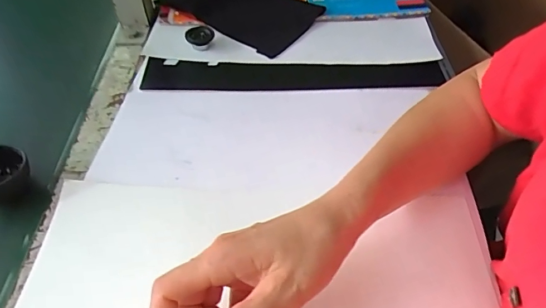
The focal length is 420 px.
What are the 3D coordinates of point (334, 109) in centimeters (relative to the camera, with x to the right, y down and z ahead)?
(7.0, -5.2, 47.8)

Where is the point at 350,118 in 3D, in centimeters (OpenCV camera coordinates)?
(8.9, -4.1, 47.8)

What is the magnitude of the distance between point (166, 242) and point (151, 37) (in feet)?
0.969

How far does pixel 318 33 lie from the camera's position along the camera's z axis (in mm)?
544

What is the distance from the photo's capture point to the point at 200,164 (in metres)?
0.422

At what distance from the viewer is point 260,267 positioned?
0.244 meters

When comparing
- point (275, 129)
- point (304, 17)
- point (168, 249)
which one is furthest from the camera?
point (304, 17)

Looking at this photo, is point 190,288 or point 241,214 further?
point 241,214

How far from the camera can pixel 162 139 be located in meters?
0.434

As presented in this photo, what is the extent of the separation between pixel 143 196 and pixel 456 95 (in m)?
0.301

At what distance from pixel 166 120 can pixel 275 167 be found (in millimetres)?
130

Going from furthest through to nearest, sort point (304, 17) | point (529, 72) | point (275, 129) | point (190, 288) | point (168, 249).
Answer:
point (304, 17) > point (275, 129) > point (168, 249) > point (529, 72) > point (190, 288)

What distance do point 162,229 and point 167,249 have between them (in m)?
0.019

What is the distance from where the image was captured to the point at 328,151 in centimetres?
48.3

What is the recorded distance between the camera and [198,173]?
416mm

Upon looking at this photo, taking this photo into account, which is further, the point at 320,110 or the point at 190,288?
the point at 320,110

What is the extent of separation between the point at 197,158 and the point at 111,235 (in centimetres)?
11.2

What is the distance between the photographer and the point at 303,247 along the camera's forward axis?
0.249 meters

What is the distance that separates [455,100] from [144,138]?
30.5 cm

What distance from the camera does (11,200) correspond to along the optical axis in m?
0.397

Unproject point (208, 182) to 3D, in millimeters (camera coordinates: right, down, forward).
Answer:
(-64, 28, 412)

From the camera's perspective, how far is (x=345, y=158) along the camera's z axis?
486 millimetres

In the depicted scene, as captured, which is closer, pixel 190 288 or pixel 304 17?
pixel 190 288
